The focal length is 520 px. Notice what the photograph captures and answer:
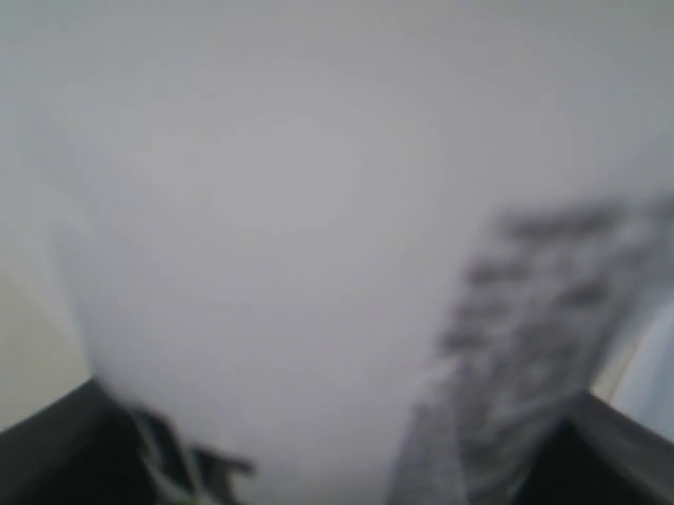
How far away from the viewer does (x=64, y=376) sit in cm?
17.2
